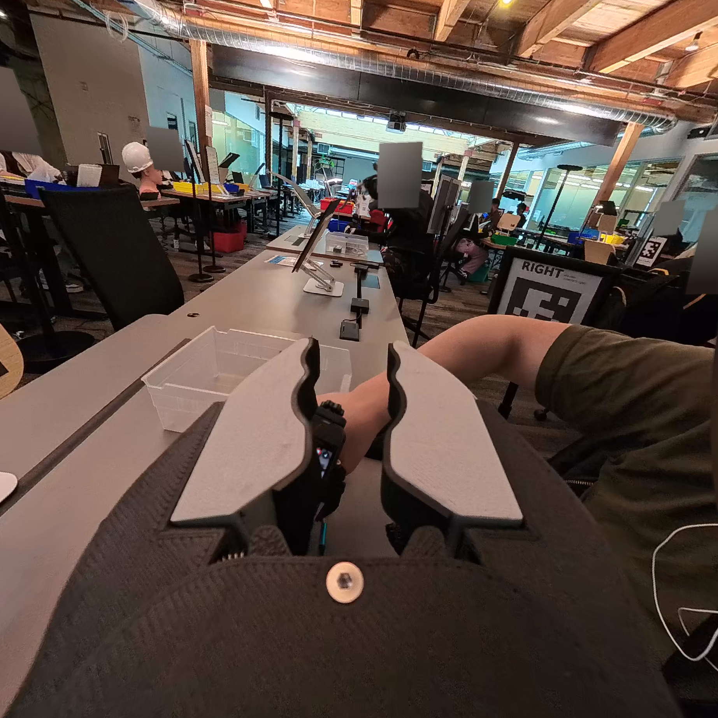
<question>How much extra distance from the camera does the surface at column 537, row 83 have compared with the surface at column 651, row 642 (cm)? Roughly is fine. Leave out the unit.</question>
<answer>453</answer>
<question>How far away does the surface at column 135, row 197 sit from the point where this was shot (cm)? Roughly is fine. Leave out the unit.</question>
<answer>110</answer>
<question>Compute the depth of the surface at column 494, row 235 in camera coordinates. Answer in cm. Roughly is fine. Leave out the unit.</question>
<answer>437</answer>
